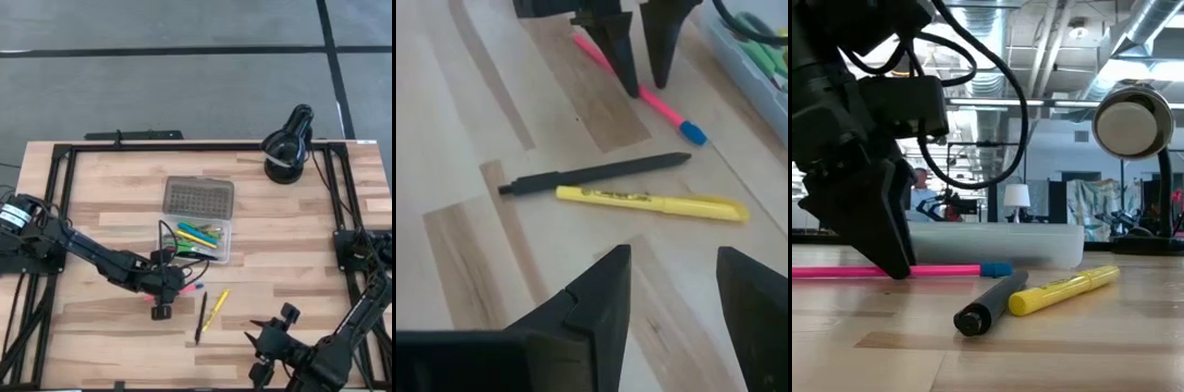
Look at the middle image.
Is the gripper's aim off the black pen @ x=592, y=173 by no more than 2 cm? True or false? false
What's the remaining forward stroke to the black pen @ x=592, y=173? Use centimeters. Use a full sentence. Counting only the direction the gripper points, the black pen @ x=592, y=173 is ahead of the jaw tips by 15.3 cm.
